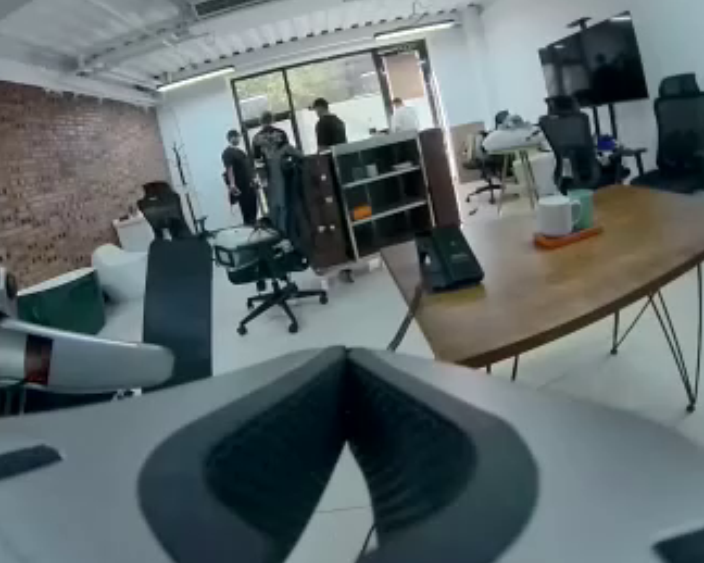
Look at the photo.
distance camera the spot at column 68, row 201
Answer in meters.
It's about 2.557 meters away.
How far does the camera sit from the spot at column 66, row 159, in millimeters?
Its depth is about 2498 millimeters.
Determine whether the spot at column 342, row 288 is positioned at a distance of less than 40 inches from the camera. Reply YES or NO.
NO
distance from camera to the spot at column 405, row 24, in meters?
I'd say 3.583 meters.
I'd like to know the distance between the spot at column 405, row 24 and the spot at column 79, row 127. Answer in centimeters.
I get 436.3 centimeters.
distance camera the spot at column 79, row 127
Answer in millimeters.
It's about 2627 millimeters away.
